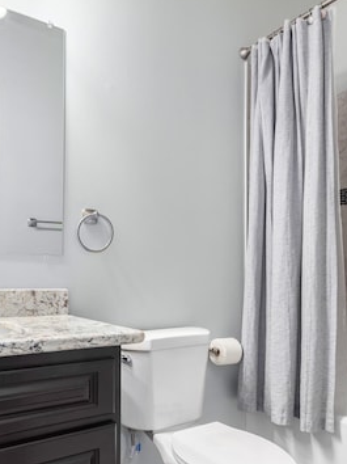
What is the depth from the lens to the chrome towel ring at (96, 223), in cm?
161.5
